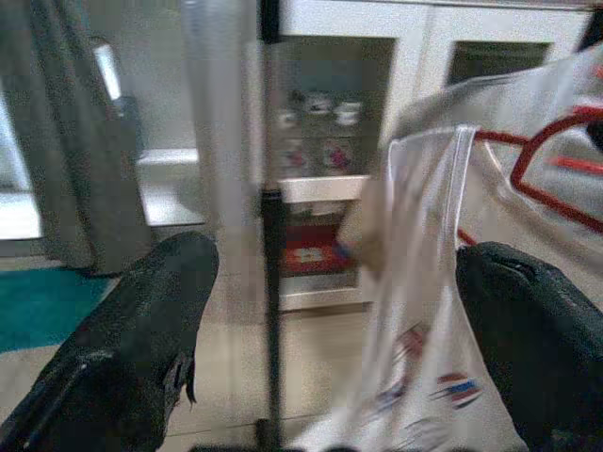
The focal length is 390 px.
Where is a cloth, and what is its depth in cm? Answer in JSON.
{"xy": [76, 145], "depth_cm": 91.7}
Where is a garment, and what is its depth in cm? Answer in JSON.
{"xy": [537, 327], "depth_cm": 7.1}
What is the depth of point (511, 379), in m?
0.080
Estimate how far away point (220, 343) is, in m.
1.010
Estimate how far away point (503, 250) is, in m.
0.088
